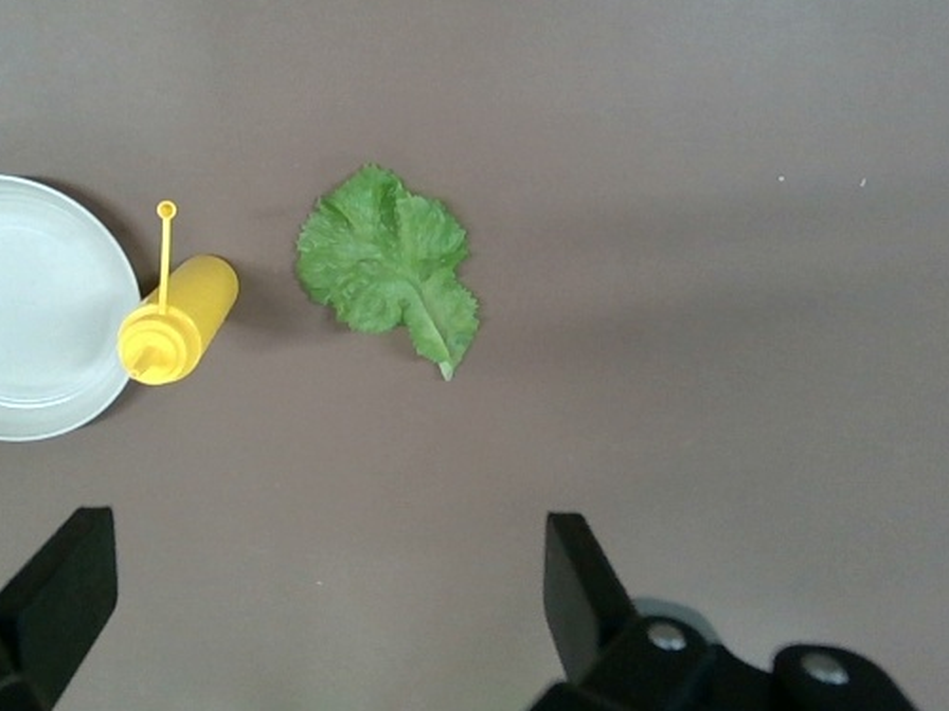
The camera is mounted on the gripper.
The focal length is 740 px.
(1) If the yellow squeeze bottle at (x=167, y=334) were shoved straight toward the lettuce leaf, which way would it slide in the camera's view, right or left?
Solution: Right
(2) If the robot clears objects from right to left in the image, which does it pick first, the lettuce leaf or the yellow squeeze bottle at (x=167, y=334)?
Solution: The lettuce leaf
